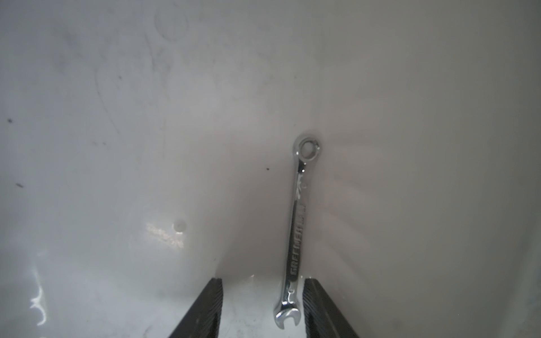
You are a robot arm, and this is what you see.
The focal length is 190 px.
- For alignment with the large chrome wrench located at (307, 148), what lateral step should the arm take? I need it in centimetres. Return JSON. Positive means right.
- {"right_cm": 2.0}
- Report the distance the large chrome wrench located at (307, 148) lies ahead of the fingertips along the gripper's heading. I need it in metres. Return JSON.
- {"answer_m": 0.027}
